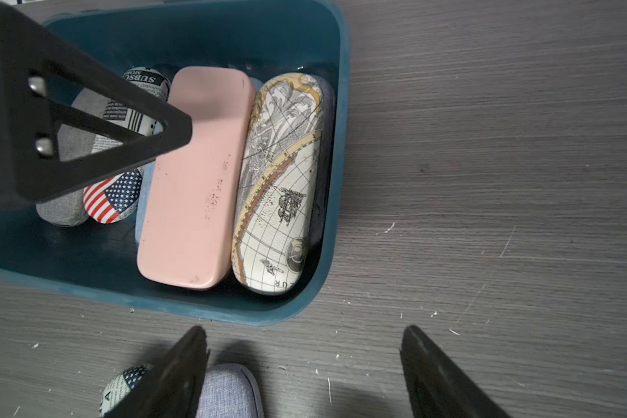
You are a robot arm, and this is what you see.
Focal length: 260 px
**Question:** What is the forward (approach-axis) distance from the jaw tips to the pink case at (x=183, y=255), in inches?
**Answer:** 3.5

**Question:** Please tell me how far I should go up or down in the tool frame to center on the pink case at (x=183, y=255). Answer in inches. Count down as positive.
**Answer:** 1.5

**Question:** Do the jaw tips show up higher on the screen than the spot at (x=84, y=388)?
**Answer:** yes

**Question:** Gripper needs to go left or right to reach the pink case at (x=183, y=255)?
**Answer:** left

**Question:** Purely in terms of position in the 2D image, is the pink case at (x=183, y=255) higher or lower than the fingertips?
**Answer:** higher

